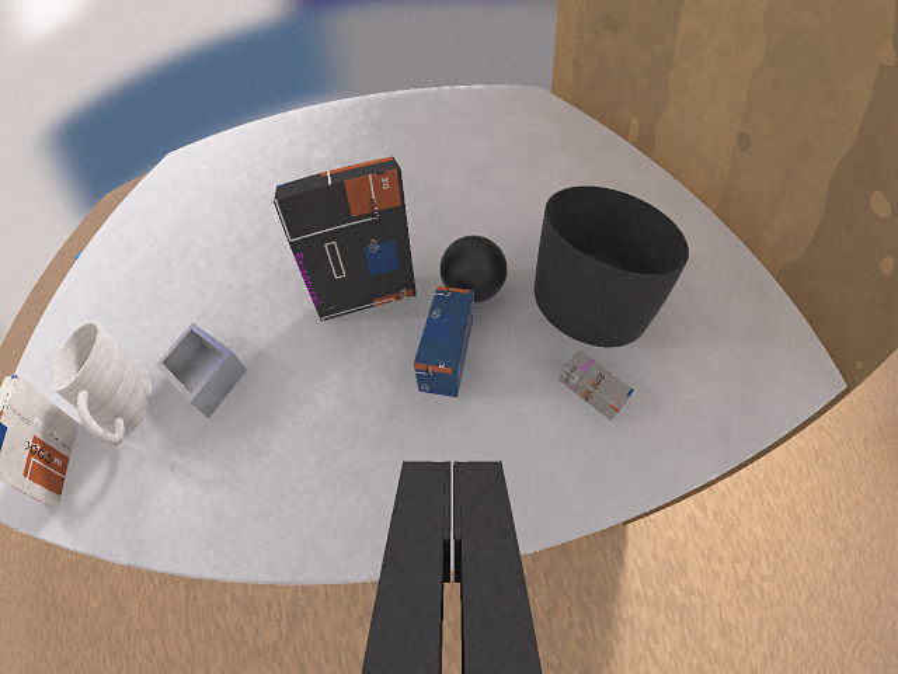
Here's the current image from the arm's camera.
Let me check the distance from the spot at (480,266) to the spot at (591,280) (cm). 8.4 cm.
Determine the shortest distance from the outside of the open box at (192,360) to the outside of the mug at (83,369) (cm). 2.5 cm.
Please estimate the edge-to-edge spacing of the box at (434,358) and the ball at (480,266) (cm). 0.6 cm.
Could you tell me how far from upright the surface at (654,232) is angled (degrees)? 1 degree.
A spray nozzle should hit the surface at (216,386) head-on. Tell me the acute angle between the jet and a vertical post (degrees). 90 degrees.
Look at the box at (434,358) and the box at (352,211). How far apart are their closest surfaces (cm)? 3.4 cm.
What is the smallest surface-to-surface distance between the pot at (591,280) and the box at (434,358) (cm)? 5.9 cm.
